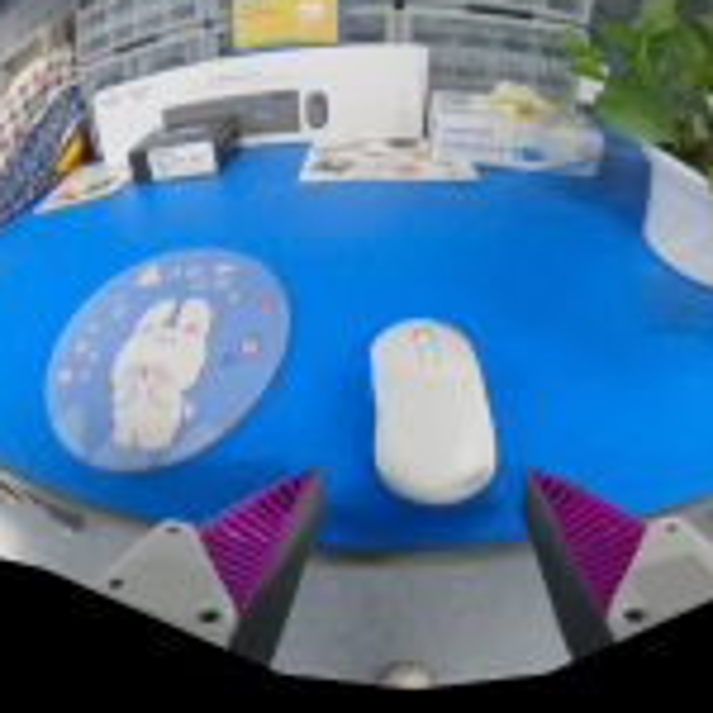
### Depth check: is the point at (401, 116) in front of the point at (168, 373) from the camera's point of view?
no

### Depth check: is the point at (125, 221) in front of the point at (211, 287) from the camera's point of view?
no

### Depth check: is the point at (477, 406) in front of the point at (121, 97) from the camera's point of view?
yes

### Distance of the point at (68, 273) from the lens, in centimeters?
36.1

